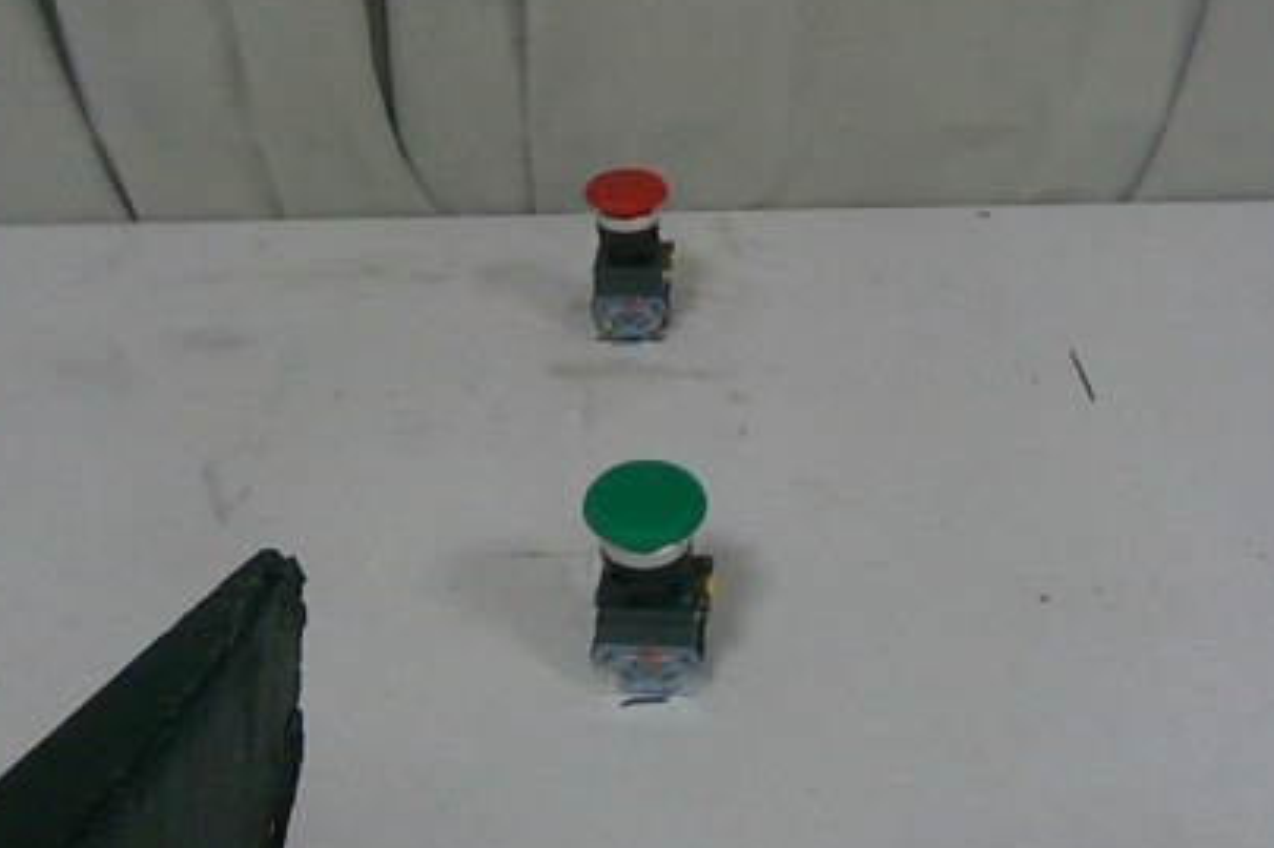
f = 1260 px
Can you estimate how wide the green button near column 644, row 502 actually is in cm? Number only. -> 3.7
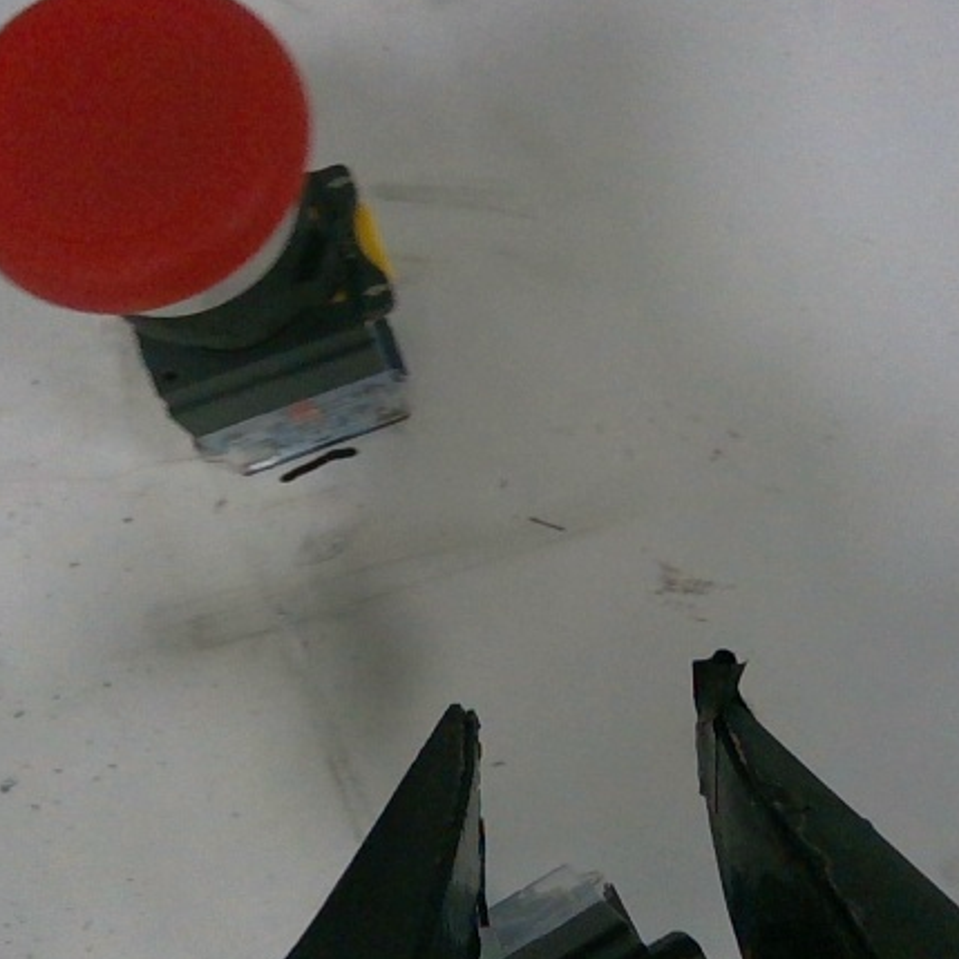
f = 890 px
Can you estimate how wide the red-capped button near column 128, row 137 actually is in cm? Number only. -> 3.8
